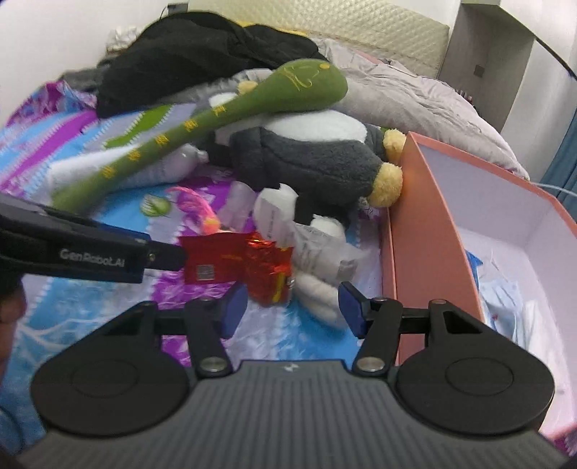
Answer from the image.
Is the separation between the surface at (298, 92) and the camera under 40 cm? (yes/no) yes
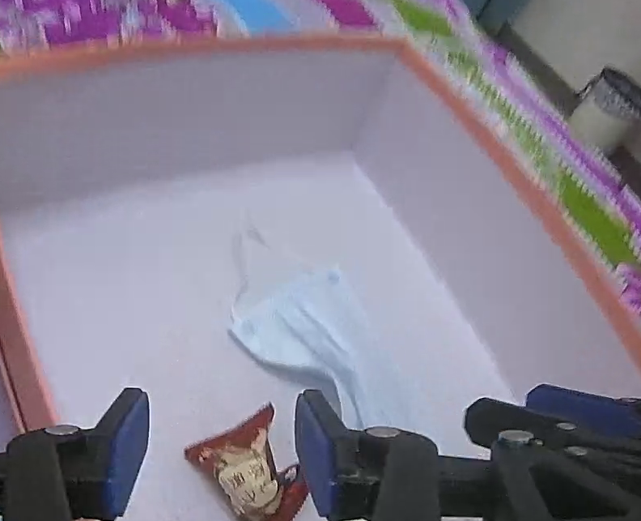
Is the separation between the surface at (159, 433) and the camera under 61 cm? (yes/no) yes
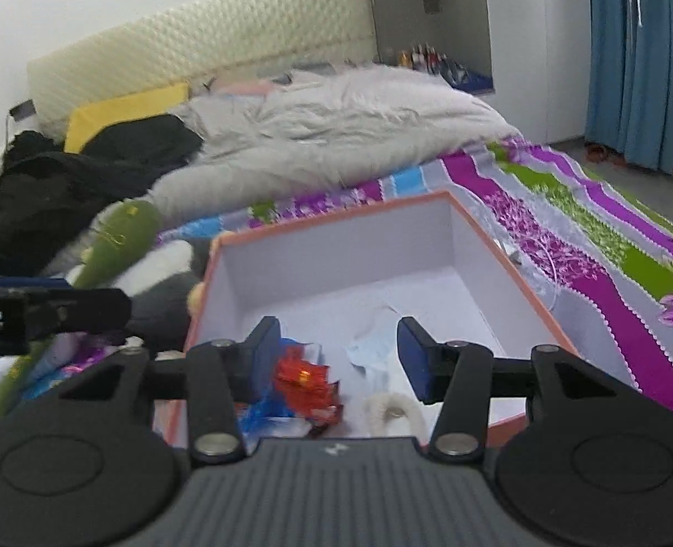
Is the separation between the surface at (456, 16) and the camera under 300 cm? (yes/no) yes
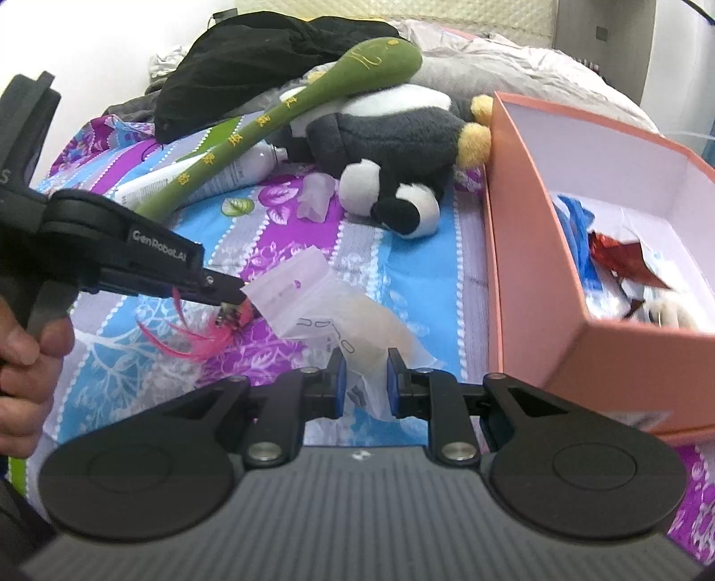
Is the separation between the surface at (576, 183) and the camera under 20 cm? (yes/no) no
